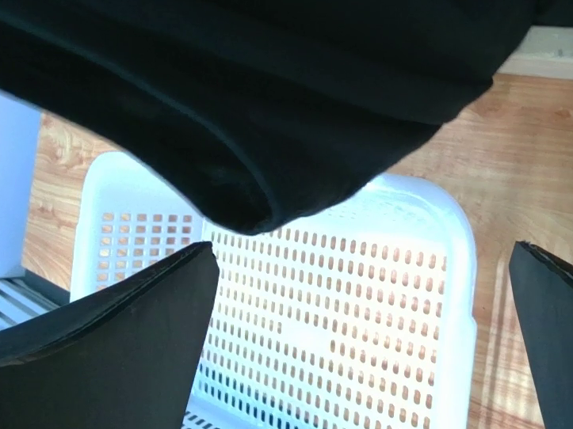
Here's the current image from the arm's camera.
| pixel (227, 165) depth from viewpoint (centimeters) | 17.3 |
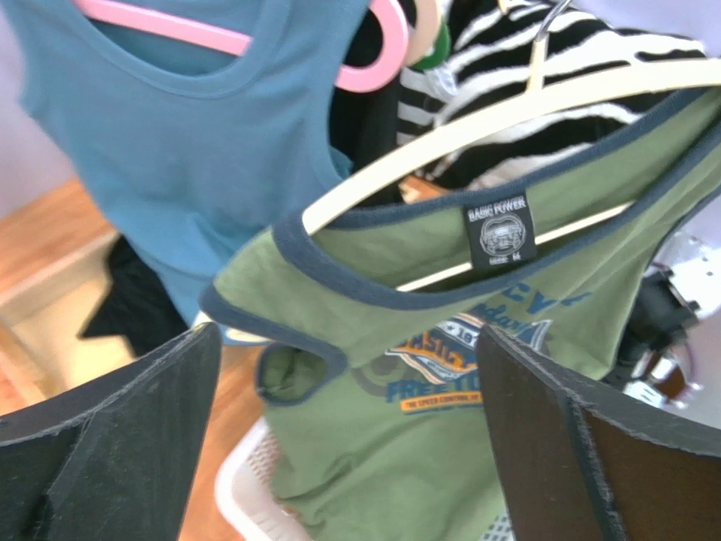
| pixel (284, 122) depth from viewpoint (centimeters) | 40.5 |
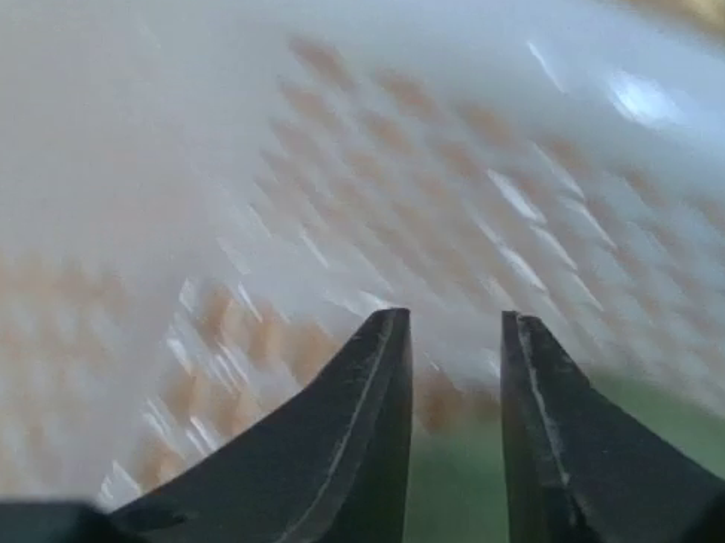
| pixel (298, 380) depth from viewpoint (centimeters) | 19.5 |
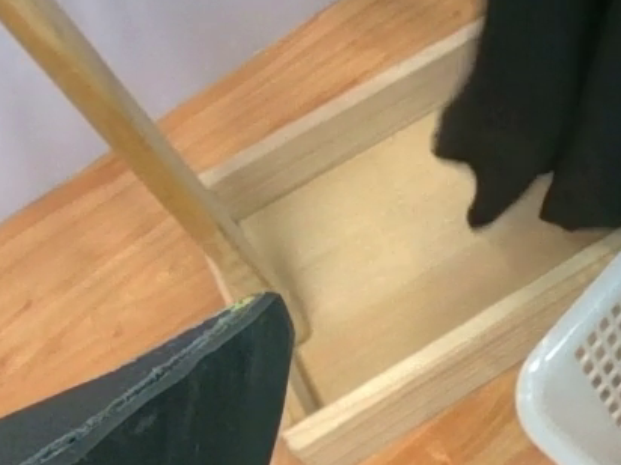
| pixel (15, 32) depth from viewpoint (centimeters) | 46.4 |
